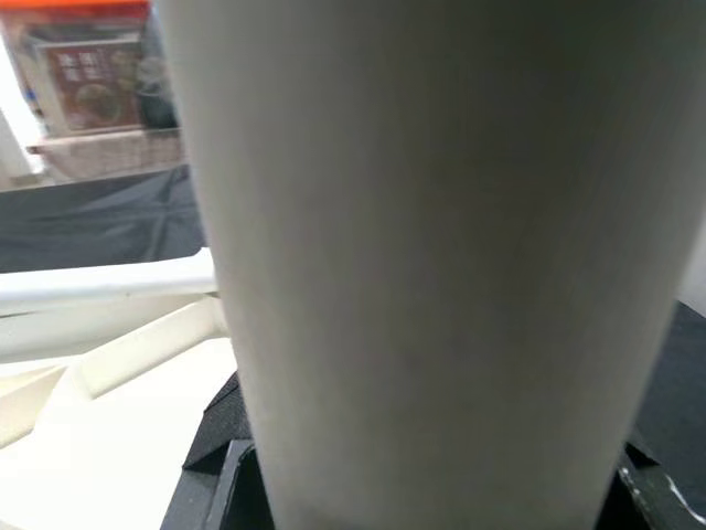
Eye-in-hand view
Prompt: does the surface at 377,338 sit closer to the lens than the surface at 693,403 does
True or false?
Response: true

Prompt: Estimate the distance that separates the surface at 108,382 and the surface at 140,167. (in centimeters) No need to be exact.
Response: 86 centimeters

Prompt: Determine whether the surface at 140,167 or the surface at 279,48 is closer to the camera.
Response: the surface at 279,48

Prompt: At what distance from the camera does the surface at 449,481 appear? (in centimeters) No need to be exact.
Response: 6 centimeters

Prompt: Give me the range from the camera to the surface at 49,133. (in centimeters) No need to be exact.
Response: 97 centimeters

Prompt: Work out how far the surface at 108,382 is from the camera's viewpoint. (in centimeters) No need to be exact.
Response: 27 centimeters

